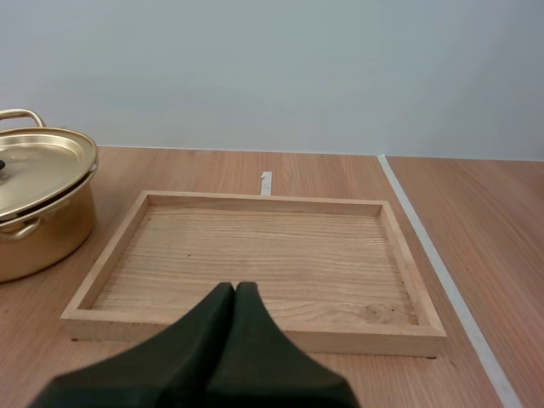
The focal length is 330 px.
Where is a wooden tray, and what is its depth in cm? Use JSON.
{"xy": [331, 263], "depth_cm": 29.4}
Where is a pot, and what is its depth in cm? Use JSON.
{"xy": [48, 163], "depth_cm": 29.6}
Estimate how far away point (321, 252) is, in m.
0.306
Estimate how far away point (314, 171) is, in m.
0.443
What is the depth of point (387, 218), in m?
0.326
